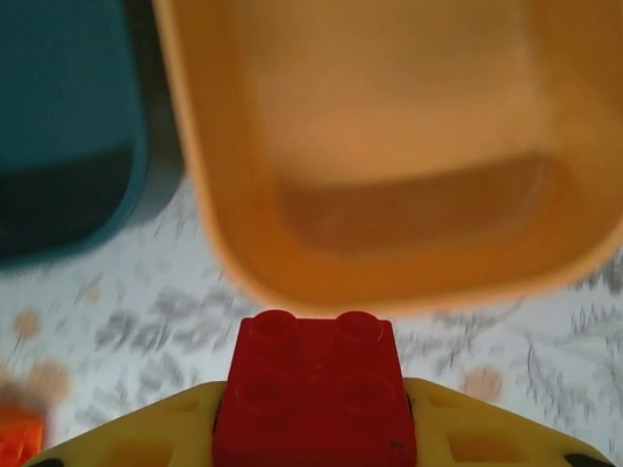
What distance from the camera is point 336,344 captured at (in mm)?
84

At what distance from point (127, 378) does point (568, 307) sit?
241 mm

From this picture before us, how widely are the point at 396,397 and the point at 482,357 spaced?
6.93 inches

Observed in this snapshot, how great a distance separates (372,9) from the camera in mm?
220

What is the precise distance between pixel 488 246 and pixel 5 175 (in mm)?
267

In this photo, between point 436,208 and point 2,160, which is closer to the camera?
point 436,208

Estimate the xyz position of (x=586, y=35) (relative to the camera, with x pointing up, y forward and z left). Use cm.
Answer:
(7.5, 17.2, -10.5)

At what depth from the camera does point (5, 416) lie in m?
0.266

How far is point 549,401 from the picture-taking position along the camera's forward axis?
0.226 m

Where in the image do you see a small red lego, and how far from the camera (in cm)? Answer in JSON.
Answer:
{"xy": [314, 418], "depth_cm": 7.0}

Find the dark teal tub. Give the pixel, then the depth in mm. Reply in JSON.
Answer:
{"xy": [22, 105], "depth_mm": 253}

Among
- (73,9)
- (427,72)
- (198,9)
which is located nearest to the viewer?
(198,9)

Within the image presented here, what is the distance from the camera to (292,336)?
0.085 metres

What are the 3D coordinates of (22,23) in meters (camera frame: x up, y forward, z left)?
(0.118, 0.249, 0.162)

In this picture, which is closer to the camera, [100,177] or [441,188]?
[441,188]

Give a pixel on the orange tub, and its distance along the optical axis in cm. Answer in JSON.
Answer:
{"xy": [395, 128], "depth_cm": 22.4}

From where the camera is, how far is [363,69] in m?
0.223

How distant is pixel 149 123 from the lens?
0.587 feet

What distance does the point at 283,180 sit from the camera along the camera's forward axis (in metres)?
0.233

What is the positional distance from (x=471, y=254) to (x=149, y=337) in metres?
0.179
